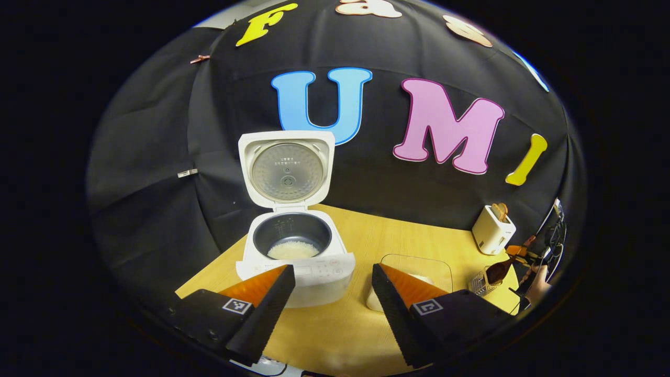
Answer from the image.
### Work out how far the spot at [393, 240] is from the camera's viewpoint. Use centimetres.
60.2 centimetres

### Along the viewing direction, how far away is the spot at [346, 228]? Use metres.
0.659 metres

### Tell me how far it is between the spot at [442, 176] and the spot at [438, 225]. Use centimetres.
30.1 centimetres

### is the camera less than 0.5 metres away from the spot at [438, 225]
No

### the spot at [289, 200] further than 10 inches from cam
Yes

